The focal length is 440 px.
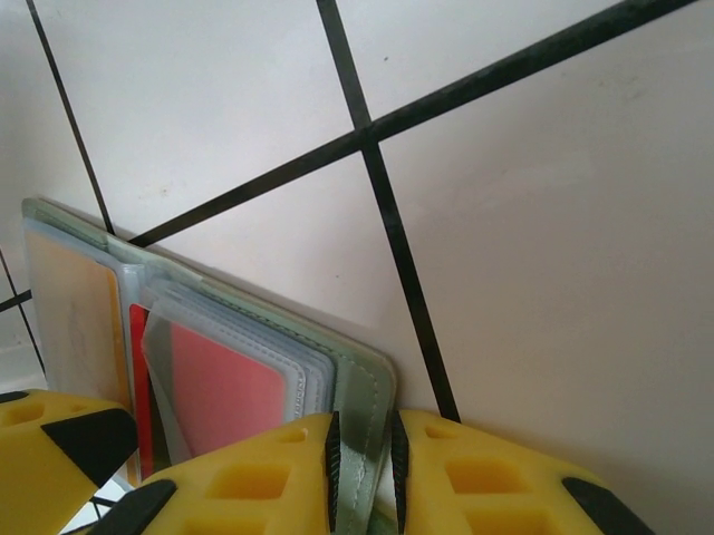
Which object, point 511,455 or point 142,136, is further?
point 142,136

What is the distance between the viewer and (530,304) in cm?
7.2

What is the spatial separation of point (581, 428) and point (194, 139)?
103 millimetres

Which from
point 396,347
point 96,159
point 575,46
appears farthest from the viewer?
point 96,159

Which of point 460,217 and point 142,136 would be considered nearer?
point 460,217

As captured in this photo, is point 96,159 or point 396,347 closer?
point 396,347

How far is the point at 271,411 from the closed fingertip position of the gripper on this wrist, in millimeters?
24

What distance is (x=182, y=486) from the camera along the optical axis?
0.063 metres

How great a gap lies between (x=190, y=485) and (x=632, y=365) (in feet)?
0.223

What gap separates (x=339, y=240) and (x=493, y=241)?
3.2 cm

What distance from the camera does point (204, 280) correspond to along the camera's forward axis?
0.382 feet

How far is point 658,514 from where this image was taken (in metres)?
0.069

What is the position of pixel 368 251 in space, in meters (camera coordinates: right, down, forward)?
(0.002, -0.004, 0.087)

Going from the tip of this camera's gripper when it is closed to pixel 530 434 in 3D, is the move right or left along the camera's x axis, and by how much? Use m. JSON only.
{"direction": "right", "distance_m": 0.029}

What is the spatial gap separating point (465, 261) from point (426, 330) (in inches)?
0.63

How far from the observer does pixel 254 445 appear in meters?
0.075

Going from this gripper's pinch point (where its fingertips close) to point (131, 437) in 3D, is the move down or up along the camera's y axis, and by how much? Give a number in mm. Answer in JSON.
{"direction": "down", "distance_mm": 19}

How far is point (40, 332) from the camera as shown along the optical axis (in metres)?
0.186

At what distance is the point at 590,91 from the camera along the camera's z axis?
0.061 m

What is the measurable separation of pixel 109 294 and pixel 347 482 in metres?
0.094

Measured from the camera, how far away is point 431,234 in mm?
79

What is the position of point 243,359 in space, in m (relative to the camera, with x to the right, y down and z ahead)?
(-0.027, 0.021, 0.105)

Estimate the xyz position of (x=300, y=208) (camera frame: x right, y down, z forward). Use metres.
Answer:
(-0.012, -0.014, 0.094)

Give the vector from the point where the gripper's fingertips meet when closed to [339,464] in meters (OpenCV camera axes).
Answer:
(-0.006, 0.009, 0.006)

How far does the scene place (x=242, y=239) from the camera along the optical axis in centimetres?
10.7

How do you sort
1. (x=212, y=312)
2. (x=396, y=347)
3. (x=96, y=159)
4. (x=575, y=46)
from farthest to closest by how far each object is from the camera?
(x=96, y=159)
(x=212, y=312)
(x=396, y=347)
(x=575, y=46)
